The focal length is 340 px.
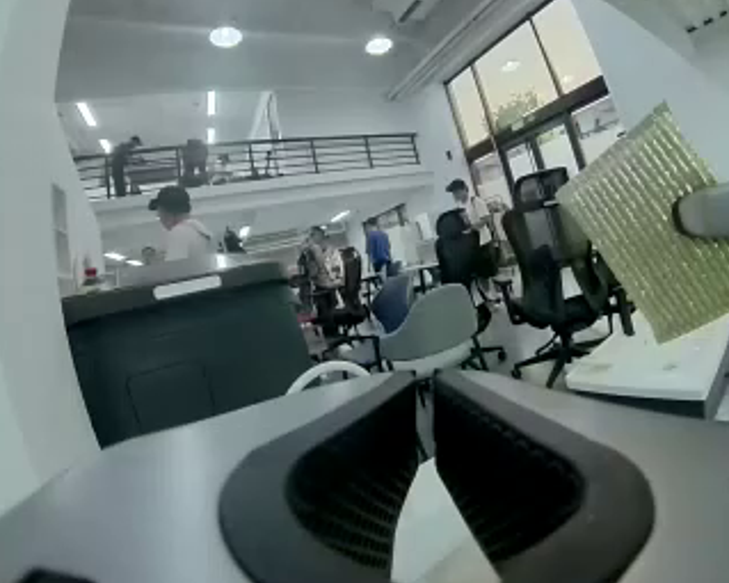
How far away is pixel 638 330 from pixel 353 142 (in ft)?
21.639

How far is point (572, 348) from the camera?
6.070 feet

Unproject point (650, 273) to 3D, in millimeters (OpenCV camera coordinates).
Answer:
(165, -3, 162)

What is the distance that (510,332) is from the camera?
2.836m

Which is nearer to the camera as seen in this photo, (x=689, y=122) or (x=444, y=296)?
(x=444, y=296)

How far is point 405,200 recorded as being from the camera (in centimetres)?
707.2

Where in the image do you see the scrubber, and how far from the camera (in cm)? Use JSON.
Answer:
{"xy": [643, 232], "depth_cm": 15.7}

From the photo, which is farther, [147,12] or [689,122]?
[147,12]

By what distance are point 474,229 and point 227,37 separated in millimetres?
5371

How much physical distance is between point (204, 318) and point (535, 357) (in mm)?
1948

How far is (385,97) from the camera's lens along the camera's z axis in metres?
6.771

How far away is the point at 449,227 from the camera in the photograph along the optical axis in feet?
7.181

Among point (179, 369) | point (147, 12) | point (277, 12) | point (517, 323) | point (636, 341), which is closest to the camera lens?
point (179, 369)

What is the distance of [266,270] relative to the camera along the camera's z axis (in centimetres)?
78.2

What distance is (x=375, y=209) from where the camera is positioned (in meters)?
6.969

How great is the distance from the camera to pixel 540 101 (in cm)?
489.3

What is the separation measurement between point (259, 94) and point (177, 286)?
265.71 inches

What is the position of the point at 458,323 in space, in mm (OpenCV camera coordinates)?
(402, 148, 1488)
